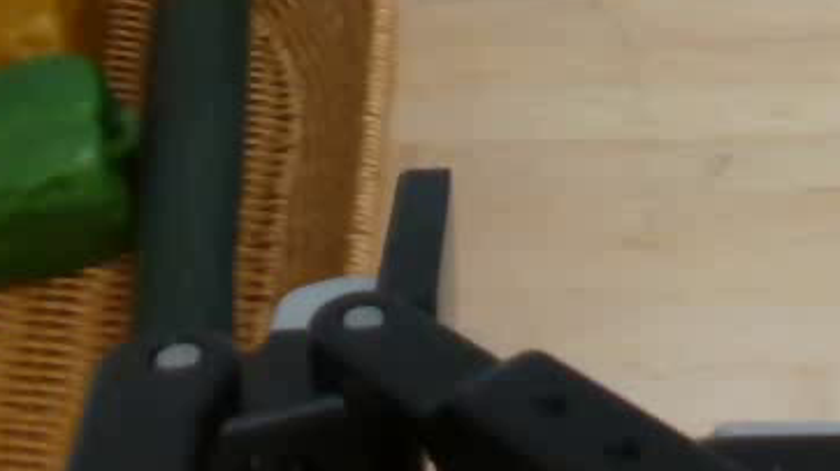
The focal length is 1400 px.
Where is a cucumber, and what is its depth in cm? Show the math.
Location: (191, 163)
Edge pixels: (144, 123), (241, 130)
Size in pixels = √((241 - 144)² + (130 - 123)²) = 97 px
Real size ≈ 3.6 cm
Depth = focal length × real size / size in pixels = 1400 × 3.6 / 97 = 52.0 cm
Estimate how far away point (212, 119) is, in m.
0.519
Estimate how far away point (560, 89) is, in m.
0.581
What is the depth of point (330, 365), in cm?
13.1
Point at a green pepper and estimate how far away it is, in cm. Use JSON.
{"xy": [10, 196], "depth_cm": 48.5}
